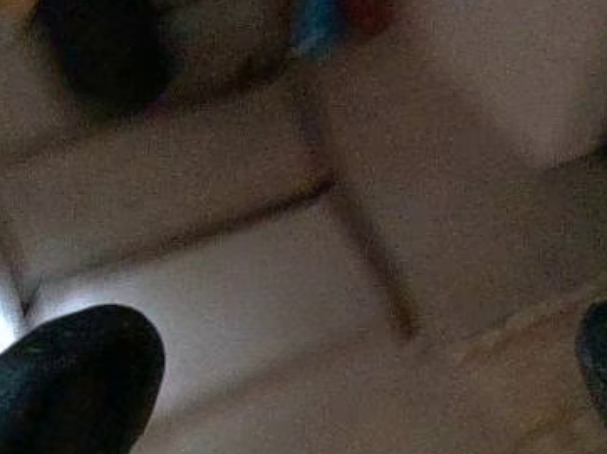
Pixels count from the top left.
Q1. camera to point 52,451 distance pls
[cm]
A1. It's 7.0 centimeters away.

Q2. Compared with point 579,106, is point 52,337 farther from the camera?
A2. No

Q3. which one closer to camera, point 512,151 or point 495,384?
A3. Point 495,384 is nearer the lens.

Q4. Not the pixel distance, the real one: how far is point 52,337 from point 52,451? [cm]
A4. The distance is about 1.5 centimeters.

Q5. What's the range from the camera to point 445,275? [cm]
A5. Roughly 90.2 centimeters from the viewpoint.

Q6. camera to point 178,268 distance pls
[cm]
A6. Its depth is about 91.2 centimeters.

